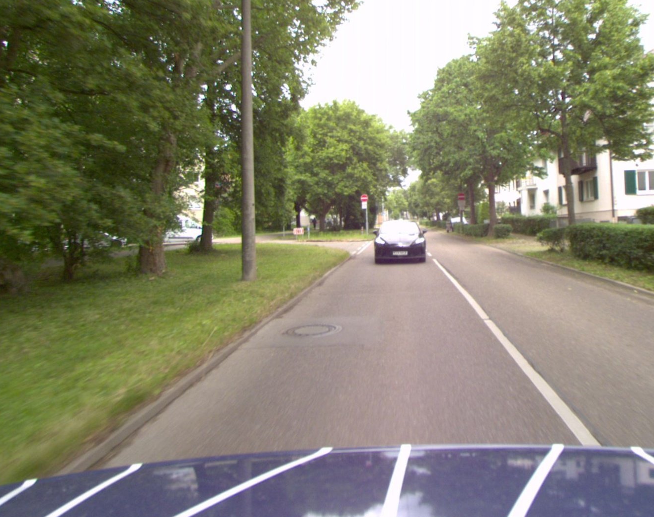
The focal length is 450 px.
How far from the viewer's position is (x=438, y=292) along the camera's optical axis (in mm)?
10006

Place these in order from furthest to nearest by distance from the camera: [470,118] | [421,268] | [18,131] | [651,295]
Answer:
[470,118], [421,268], [651,295], [18,131]

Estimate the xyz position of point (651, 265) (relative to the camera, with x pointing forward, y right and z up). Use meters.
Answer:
(8.90, 7.23, -0.19)

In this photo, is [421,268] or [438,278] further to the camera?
[421,268]

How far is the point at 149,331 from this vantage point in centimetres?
748

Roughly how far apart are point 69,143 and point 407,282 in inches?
308

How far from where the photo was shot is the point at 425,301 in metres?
9.10

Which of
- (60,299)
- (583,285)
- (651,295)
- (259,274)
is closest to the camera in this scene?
(651,295)

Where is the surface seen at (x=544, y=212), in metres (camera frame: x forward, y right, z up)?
(30.78, 16.17, 3.29)

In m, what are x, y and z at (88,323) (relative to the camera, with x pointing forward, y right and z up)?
(8.32, -3.77, -1.01)

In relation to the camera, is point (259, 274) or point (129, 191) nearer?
point (129, 191)

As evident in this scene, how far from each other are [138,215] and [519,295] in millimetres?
7638

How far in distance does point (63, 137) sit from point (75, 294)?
19.4 ft

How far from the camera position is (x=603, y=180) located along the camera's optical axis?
23.8 meters

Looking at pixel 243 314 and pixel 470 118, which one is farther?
pixel 470 118

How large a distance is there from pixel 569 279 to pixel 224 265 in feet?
39.8

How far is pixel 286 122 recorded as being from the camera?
21.0 m

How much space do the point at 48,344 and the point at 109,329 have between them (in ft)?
3.02

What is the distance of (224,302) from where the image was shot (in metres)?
9.51

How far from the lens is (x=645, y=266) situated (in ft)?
29.1

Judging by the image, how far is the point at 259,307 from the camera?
8453 mm

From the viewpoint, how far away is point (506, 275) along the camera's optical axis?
12265 mm

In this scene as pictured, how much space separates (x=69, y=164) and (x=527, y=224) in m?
30.4
